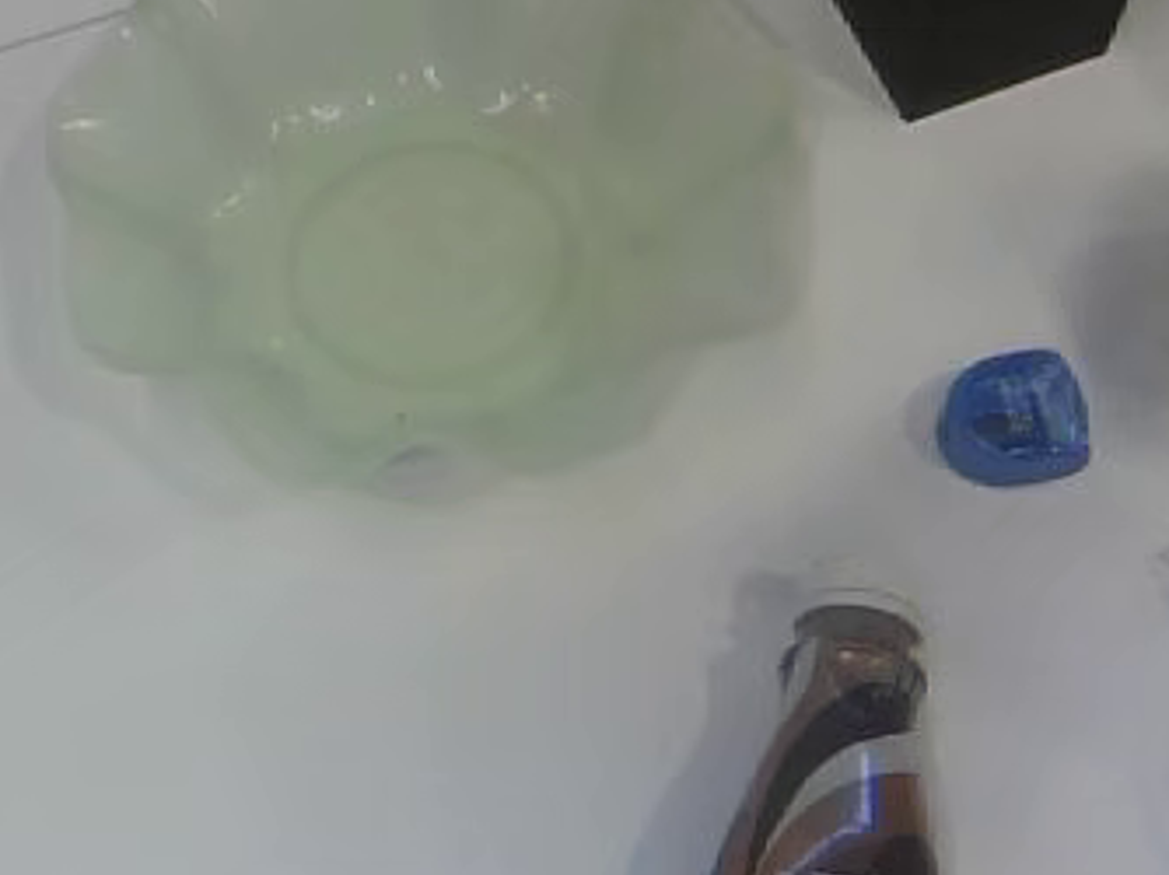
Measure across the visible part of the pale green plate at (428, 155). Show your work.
Real size ≈ 21.5 cm
Edge pixels: (64, 195), (794, 148)
Size in pixels = sqrt((794 - 64)^2 + (195 - 148)^2) = 732 px
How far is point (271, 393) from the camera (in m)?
0.527
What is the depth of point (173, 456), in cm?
53.2
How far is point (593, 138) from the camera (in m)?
0.555
